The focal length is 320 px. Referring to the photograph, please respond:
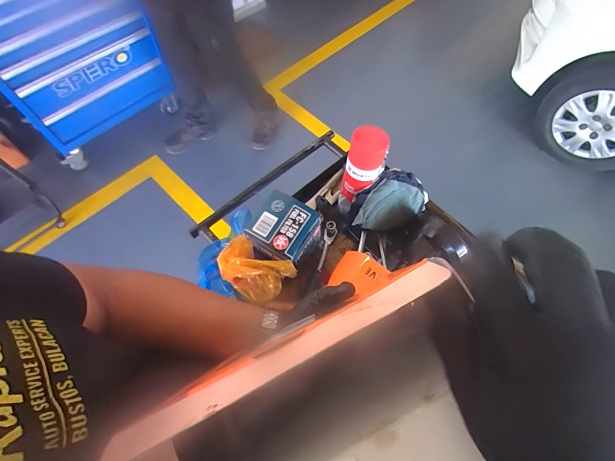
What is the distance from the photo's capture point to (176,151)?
1854 millimetres

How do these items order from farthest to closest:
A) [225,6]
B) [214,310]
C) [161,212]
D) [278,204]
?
[161,212]
[225,6]
[278,204]
[214,310]

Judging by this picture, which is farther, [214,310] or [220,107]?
[220,107]

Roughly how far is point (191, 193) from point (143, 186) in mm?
275

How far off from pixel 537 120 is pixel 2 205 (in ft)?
9.279

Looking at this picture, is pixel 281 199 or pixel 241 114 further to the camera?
pixel 241 114

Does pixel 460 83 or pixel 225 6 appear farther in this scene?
pixel 460 83

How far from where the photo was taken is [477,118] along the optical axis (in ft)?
6.575

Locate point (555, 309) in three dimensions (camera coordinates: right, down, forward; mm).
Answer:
(107, 34, 138)

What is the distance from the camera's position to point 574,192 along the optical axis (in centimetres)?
189.7

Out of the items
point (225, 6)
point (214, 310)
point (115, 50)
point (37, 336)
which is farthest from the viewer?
point (115, 50)

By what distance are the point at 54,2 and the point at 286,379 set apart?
5.823 ft

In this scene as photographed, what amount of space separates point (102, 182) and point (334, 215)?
175.3 centimetres

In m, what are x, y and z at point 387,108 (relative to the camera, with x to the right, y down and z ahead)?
(0.550, -0.844, 2.203)

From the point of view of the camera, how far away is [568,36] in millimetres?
1613

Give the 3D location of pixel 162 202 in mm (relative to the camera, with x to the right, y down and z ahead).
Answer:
(-795, -155, 1744)

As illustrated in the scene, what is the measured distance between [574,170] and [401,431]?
2.297 m

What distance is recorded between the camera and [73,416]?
183mm

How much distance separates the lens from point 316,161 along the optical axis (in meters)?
0.842

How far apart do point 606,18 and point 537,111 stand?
46.4 centimetres

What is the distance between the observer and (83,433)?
18.4 centimetres

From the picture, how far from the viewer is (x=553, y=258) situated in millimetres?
145

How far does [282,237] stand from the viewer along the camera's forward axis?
1.785 feet
